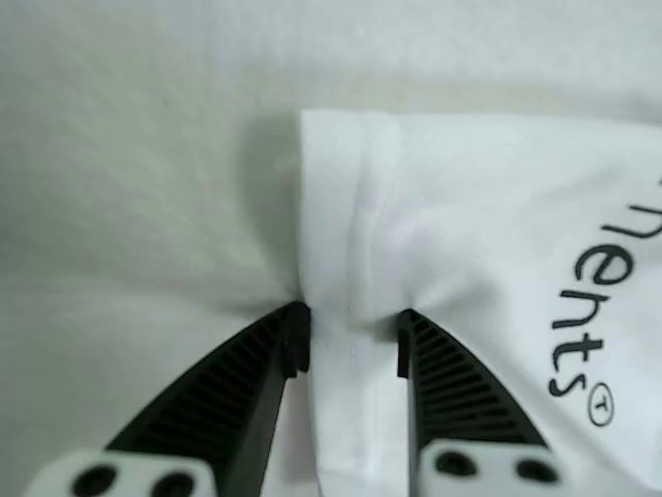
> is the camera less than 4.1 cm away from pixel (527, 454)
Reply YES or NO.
NO.
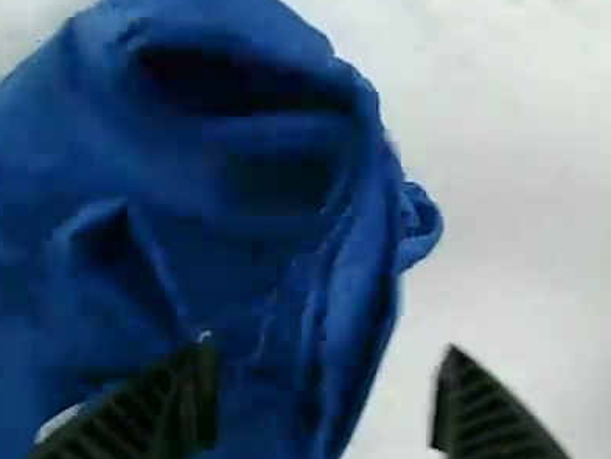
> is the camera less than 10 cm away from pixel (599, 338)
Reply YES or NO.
NO.
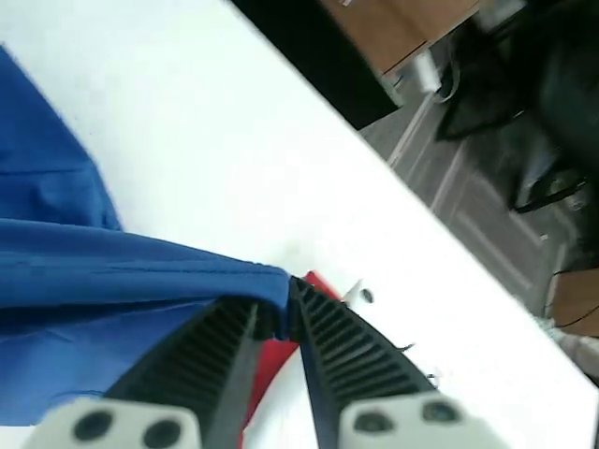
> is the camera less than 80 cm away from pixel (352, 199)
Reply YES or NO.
YES.
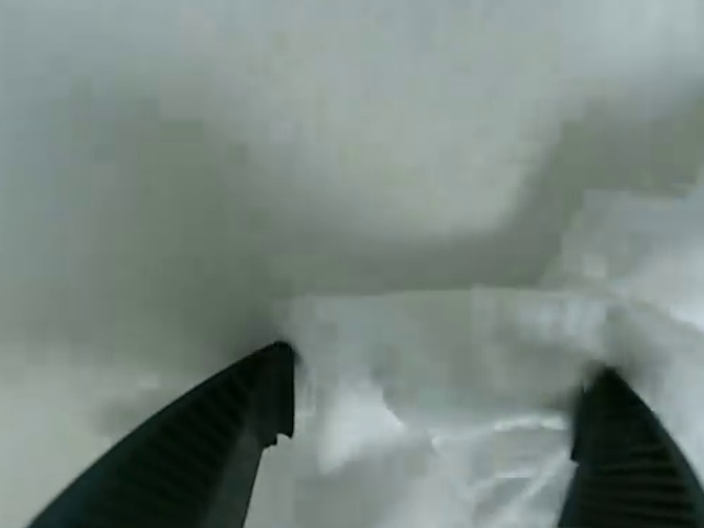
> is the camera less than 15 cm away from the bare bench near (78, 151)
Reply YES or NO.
YES.
